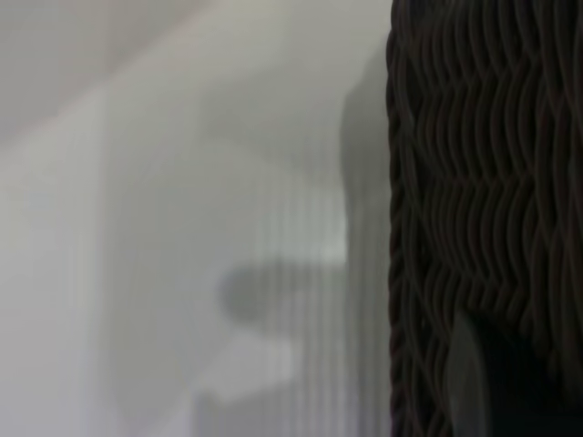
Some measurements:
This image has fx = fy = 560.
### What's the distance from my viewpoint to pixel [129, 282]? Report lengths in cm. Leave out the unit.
27.5

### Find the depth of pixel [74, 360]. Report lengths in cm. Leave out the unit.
27.2

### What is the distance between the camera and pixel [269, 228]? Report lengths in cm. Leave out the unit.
27.5

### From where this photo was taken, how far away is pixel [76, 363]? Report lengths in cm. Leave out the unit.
27.1

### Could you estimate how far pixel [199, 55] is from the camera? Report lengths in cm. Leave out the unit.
28.7

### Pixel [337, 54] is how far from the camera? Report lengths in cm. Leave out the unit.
28.2

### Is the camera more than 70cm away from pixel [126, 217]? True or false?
False.

